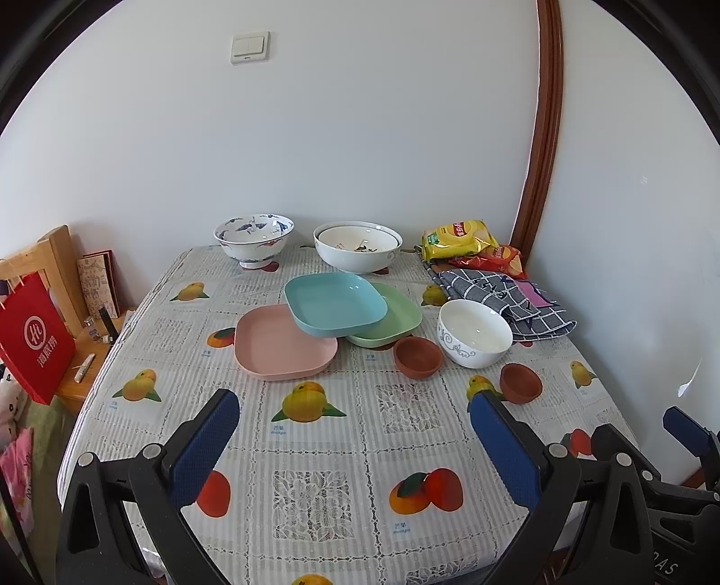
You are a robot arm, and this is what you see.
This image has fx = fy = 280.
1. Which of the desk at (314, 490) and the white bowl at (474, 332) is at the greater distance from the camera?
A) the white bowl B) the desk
A)
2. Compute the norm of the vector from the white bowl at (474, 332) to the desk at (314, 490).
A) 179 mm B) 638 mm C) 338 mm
C)
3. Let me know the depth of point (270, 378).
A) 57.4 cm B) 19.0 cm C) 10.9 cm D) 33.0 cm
D)
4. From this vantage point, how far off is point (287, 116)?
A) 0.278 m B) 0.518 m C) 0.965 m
B)
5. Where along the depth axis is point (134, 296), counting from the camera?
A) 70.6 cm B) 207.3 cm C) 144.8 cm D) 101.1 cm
A)
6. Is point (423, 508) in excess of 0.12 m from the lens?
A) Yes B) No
A)
